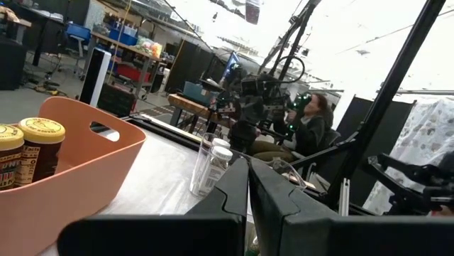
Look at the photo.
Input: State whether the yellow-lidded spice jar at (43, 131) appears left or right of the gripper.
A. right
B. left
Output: B. left
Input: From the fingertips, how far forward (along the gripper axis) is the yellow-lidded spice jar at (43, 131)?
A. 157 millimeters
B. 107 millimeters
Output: A. 157 millimeters
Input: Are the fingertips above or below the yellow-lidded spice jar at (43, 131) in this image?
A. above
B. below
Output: B. below
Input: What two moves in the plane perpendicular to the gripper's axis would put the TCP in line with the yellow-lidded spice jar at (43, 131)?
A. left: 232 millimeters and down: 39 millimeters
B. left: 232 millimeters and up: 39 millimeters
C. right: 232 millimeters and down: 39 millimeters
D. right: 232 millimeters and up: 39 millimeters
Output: A. left: 232 millimeters and down: 39 millimeters
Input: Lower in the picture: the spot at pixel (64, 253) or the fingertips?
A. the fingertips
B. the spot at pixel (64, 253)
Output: B. the spot at pixel (64, 253)
